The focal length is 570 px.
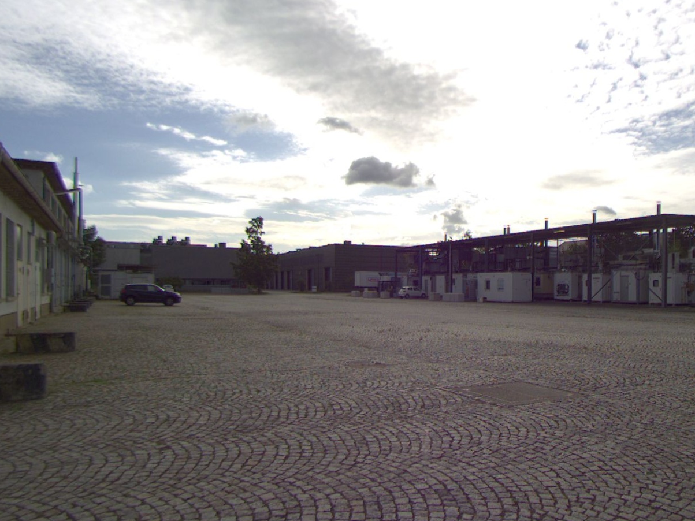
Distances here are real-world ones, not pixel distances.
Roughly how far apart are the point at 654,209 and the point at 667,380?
50.1 meters

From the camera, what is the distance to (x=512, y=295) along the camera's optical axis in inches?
2138

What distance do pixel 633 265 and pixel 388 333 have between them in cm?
3675

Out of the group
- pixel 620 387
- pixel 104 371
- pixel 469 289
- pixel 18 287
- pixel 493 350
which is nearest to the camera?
pixel 620 387

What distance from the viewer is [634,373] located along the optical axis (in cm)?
851

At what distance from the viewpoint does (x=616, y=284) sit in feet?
155

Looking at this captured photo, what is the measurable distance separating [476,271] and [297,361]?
168ft

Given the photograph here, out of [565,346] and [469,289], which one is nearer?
[565,346]

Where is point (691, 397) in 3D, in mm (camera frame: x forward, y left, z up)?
(6636, -4342, -1665)

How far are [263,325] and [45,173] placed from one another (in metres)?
19.6

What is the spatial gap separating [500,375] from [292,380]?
313cm

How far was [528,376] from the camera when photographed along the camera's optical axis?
8.31m

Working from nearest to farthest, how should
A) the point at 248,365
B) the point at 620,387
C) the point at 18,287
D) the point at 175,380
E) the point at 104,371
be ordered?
the point at 620,387 < the point at 175,380 < the point at 104,371 < the point at 248,365 < the point at 18,287

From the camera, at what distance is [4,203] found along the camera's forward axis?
1818 cm

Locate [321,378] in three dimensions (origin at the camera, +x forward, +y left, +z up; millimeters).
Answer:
(8469, 357, -1683)

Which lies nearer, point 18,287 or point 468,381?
point 468,381

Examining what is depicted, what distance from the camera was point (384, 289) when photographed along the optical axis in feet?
248

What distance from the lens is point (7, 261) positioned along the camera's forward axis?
1903 cm

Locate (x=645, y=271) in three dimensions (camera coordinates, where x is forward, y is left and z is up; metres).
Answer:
(44.62, -24.80, -0.85)

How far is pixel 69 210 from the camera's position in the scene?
170 feet

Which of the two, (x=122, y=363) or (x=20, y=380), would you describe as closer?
(x=20, y=380)

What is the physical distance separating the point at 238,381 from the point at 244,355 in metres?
3.16

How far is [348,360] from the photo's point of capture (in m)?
10.9
